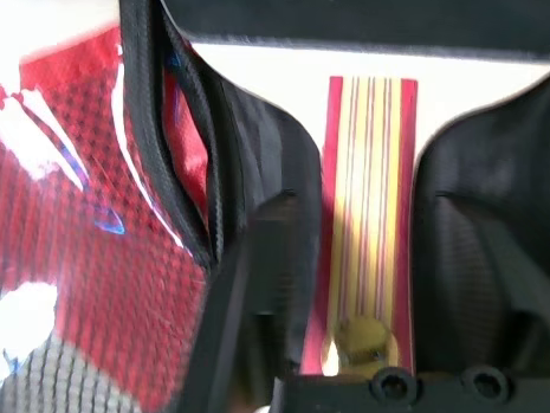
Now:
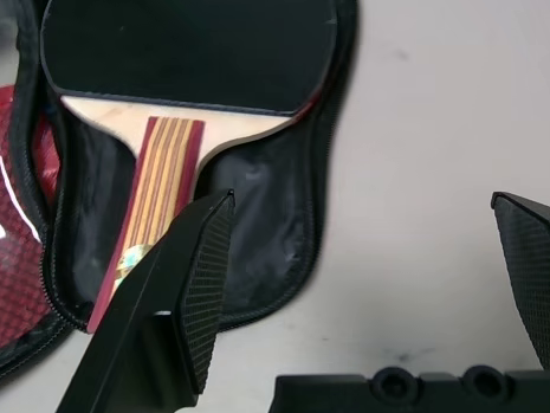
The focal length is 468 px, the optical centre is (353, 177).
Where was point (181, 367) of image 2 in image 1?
on the gripper
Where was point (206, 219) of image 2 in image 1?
on the gripper
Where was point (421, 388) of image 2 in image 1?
on the gripper
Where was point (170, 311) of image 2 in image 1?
on the gripper
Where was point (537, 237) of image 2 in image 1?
on the gripper
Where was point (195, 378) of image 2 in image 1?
on the gripper
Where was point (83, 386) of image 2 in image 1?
on the gripper
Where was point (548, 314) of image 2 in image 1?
on the gripper
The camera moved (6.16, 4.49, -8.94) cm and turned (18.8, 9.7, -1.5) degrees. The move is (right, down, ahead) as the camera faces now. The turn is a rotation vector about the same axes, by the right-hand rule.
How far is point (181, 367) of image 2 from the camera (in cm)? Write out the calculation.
Match in image 1: it moves with the camera, so can't triangulate
Depth ≈ 8.8 cm
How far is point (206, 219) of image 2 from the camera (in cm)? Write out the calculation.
Match in image 1: it moves with the camera, so can't triangulate
Depth ≈ 10.8 cm
